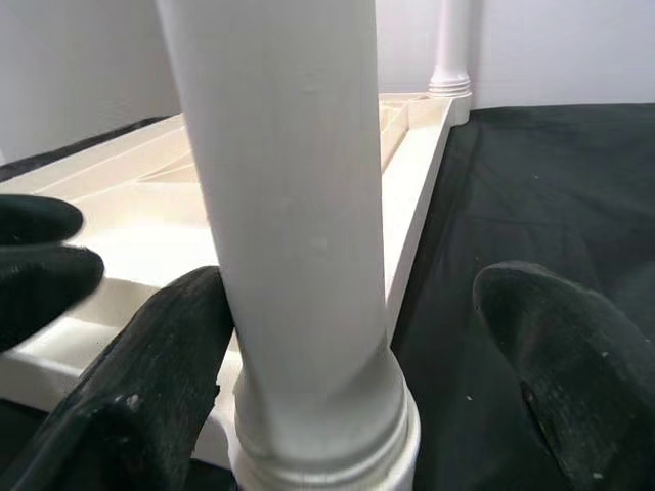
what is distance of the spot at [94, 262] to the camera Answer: 13.0 centimetres
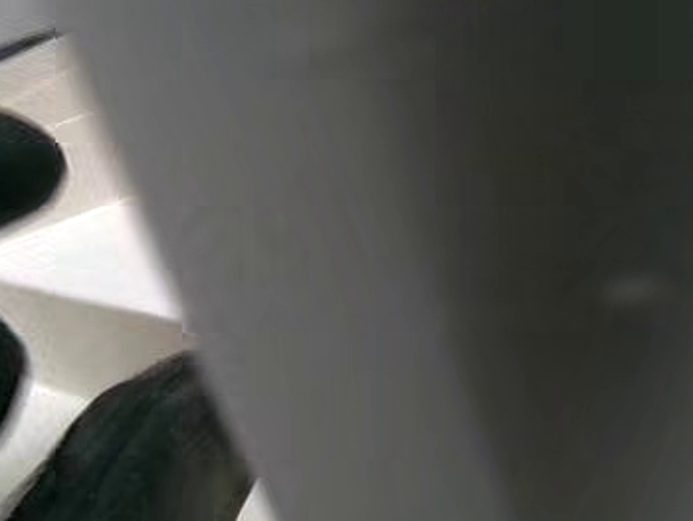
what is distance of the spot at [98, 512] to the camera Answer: 6.5 centimetres
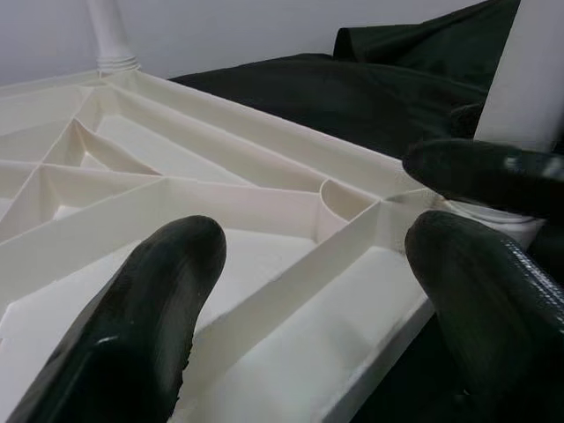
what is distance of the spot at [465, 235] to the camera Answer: 7.9 centimetres
